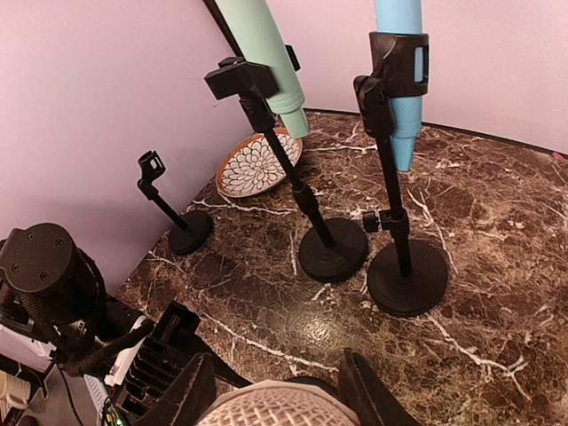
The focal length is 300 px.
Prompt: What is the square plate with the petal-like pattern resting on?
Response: The plate is round, and it rests on the marble-patterned tabletop.

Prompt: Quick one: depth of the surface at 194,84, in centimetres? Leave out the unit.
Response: 69.0

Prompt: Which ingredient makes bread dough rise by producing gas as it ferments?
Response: Yeast

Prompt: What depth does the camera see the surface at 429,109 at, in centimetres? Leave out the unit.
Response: 53.5

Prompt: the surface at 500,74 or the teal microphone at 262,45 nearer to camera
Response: teal microphone at 262,45

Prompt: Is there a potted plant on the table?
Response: No, there is no potted plant on the table.

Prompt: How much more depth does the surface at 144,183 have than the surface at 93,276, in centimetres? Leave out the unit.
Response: 32.8

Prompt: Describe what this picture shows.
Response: A robot gripper holds an object with a pale mesh top above a dark marble-patterned table, where a green and a blue microphone-shaped object sit in black stands near an empty stand and a patterned plate.

